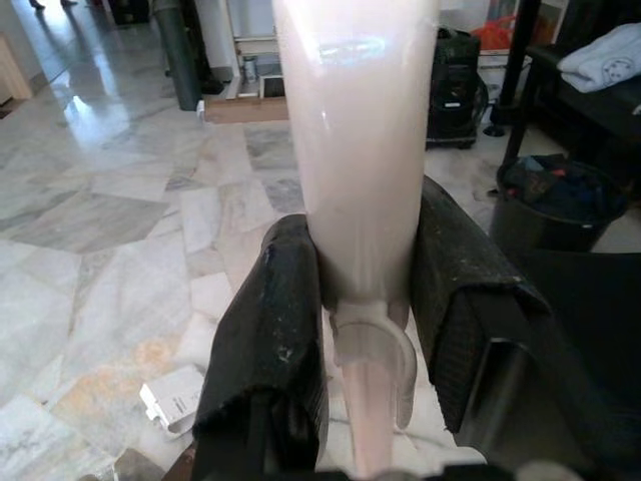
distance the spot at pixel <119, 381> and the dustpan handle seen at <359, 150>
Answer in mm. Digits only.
1067
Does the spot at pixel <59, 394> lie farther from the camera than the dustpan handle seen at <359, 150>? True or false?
True.
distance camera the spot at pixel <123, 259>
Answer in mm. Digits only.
1268
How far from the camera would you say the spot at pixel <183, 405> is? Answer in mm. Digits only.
840
